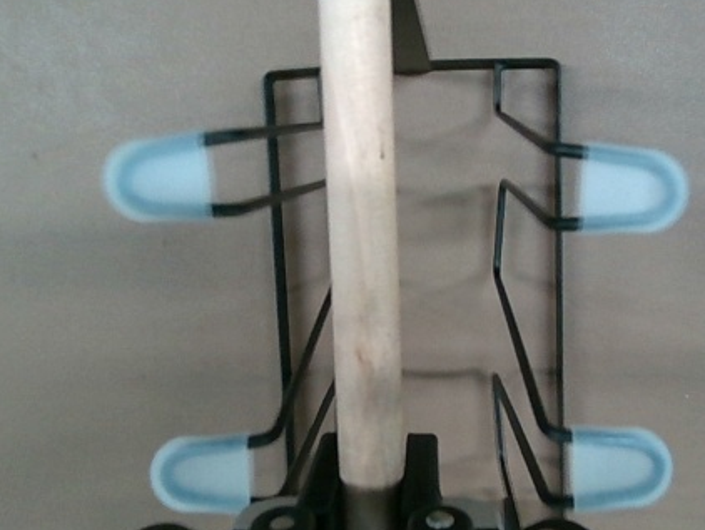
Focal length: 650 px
**Which has the larger distance to the camera, point (685,509) or point (182,482)?**
point (685,509)

**Quick check: how far is point (466,149) from point (406,484) (centimetres)? Roughly is fine.**
18

**If I'm looking through this camera, how far away is point (356,204) (centimetres)? Roughly is fine.**
12

